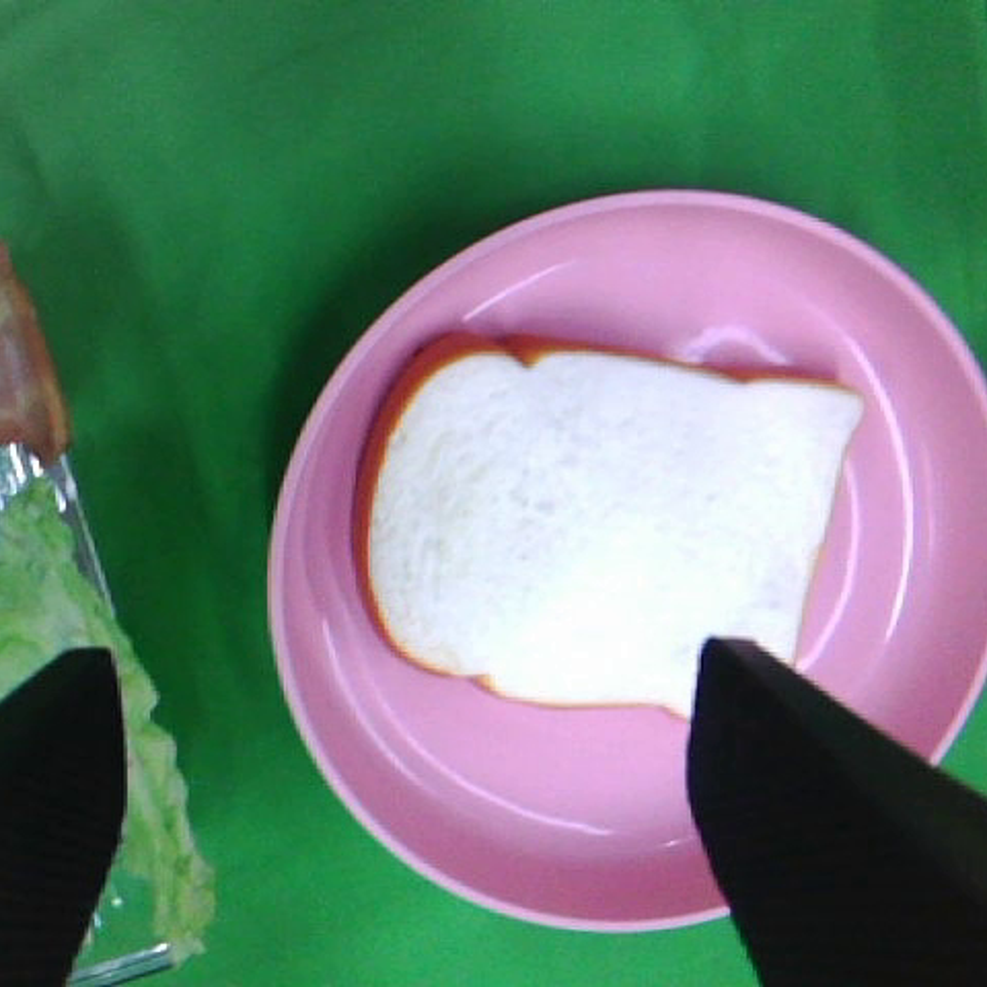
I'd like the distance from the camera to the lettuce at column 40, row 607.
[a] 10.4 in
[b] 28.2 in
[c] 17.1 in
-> a
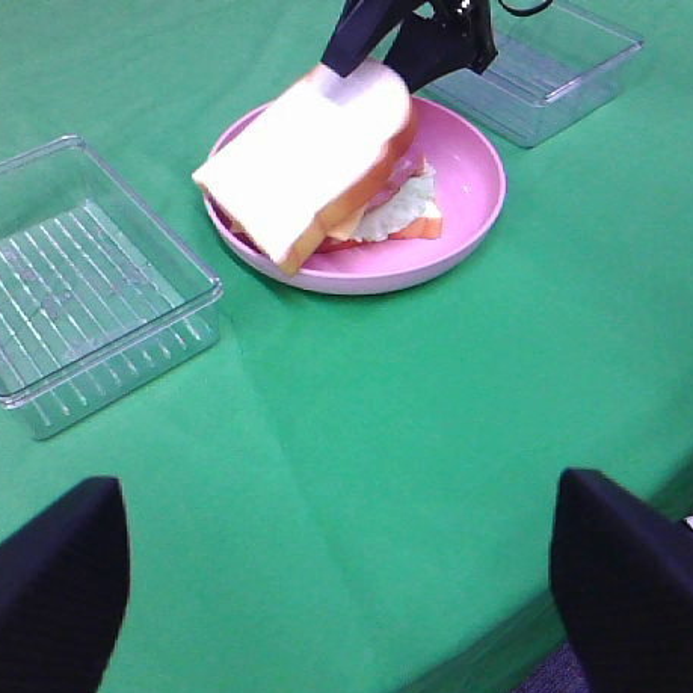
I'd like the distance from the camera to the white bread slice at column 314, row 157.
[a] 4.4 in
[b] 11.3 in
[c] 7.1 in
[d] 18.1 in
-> d
